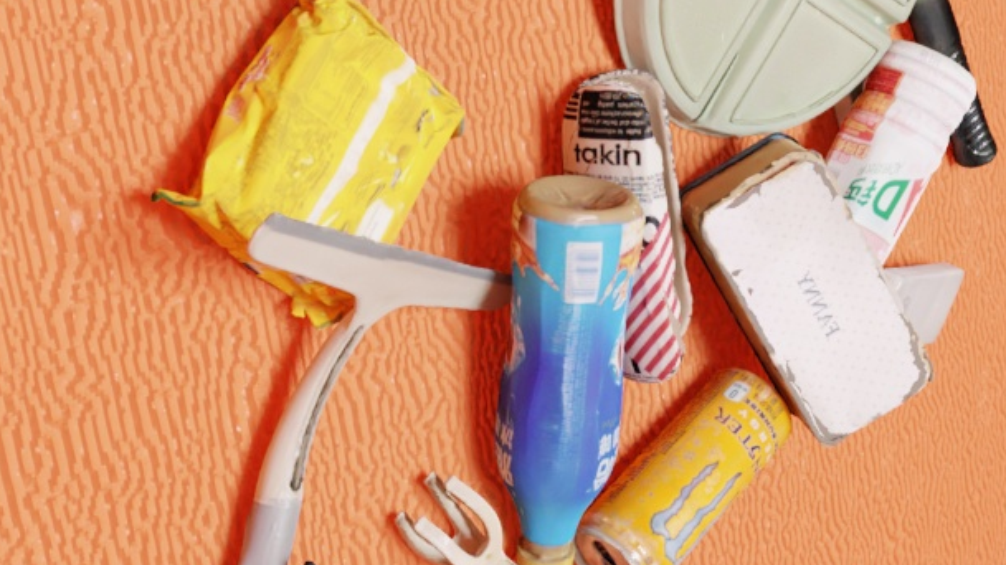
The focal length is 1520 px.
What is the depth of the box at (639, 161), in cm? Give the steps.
Opposite edges: (605, 73), (651, 382)
Real size ≈ 16.9 cm
Apparent size = √((651 - 605)² + (382 - 73)²) = 312 px
Distance from the camera = focal length · real size / apparent size = 1520 · 16.9 / 312 = 82.3 cm
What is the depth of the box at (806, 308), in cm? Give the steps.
Opposite edges: (732, 157), (881, 417)
Real size ≈ 17.4 cm
Apparent size = √((881 - 732)² + (417 - 157)²) = 300 px
Distance from the camera = focal length · real size / apparent size = 1520 · 17.4 / 300 = 88.2 cm
